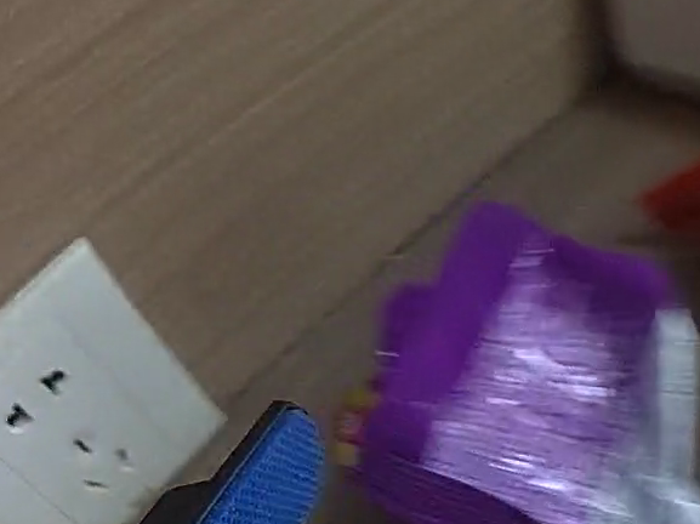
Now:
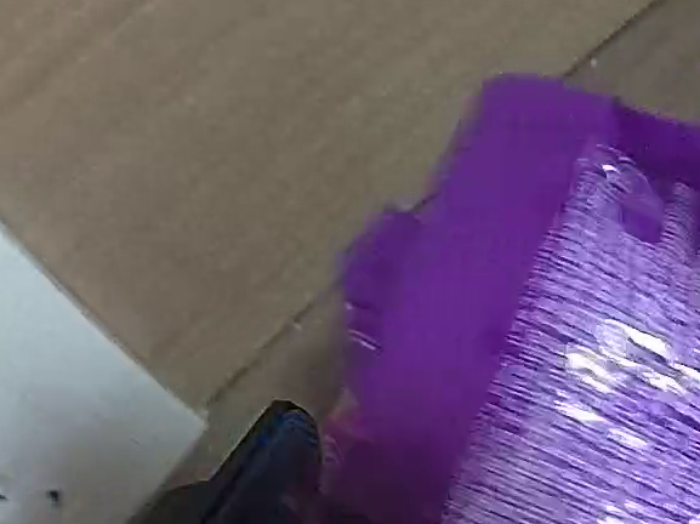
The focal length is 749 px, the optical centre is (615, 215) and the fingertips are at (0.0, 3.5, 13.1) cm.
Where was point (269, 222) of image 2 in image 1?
[270, 285]
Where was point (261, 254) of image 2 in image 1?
[264, 306]
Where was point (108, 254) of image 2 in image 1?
[173, 298]
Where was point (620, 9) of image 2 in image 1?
[502, 143]
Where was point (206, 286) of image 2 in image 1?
[230, 324]
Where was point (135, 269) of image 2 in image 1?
[188, 309]
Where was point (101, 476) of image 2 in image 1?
[153, 445]
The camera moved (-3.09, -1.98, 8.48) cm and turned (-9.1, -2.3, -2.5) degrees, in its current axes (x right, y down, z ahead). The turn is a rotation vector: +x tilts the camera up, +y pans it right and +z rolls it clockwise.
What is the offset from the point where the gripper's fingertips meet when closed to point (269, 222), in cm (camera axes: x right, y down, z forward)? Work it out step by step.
Same point in image 1: (270, 285)
Lens distortion: too large to triangulate
Depth: about 14.4 cm
Right of the camera: about -7.2 cm
Down from the camera: about 0.2 cm
Offset = (right, down, depth) - fingertips = (-7.2, 0.2, 14.4) - (0.0, 3.5, 13.1) = (-7.2, -3.3, 1.3) cm
Would the fingertips close on that exact spot? no
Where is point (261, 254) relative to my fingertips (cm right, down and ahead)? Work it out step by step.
Same point in image 1: (264, 306)
Lens distortion: large, but it mostly cancels out here
Without the rotation = (264, 306) rotated by (9.1, 2.3, 2.5) degrees = (301, 172)
Parallax in y = 172 - 254 = -82 px
Pixels from centre = 172 - 215 = -43 px
Depth = (focal length * move down - pixels from centre * move ahead) / parallax = (749 * (-1.98) - (-43) * 8.48) / (-82) = (-1483.02 - (-364.64)) / (-82) = -1118.38 / (-82) = 13.6 cm
Right of the camera: about -6.9 cm
Down from the camera: about 0.8 cm
Offset = (right, down, depth) - fingertips = (-6.9, 0.8, 13.6) - (0.0, 3.5, 13.1) = (-6.9, -2.7, 0.5) cm
Would the fingertips close on that exact spot? no
